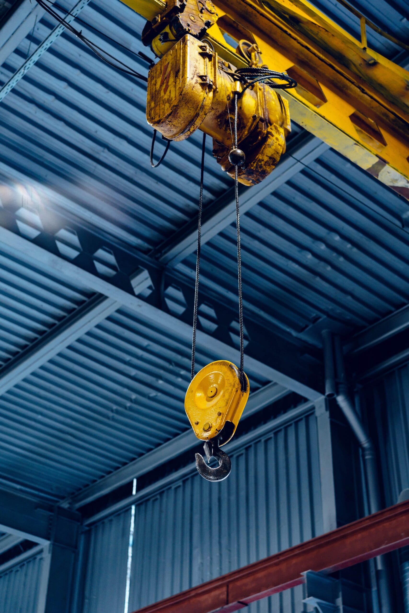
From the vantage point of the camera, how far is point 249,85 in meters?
4.60

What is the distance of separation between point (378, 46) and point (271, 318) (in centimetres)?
390

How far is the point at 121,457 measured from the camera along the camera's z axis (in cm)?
1263

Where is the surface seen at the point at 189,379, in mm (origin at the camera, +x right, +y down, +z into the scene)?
(-209, 1050, 10906)

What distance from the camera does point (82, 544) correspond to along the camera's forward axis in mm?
13289

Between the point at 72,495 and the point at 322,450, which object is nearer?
the point at 322,450

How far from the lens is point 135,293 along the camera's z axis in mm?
8633

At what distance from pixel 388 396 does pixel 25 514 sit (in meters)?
6.82

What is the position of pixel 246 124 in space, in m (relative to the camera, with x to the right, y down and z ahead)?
(0.25, -1.09, 4.58)

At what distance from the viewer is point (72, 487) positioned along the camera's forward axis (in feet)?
44.0

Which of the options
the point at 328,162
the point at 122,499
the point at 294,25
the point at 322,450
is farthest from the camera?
the point at 122,499

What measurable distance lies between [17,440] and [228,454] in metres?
3.50

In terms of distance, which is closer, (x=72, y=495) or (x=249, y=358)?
(x=249, y=358)

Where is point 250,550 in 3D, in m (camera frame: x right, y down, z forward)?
(0.61, 3.25, 10.14)

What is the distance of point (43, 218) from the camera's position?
8031 mm

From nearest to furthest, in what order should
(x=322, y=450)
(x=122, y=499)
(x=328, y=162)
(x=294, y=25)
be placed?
(x=294, y=25) < (x=328, y=162) < (x=322, y=450) < (x=122, y=499)

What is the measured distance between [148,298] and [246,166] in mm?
4210

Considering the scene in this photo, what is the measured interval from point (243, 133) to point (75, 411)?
7.89m

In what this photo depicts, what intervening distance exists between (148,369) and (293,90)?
590 centimetres

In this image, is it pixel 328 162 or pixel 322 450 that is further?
pixel 322 450

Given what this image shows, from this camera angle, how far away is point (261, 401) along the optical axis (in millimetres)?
10836

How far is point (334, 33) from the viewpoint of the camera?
233 inches

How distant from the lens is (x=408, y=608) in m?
7.77
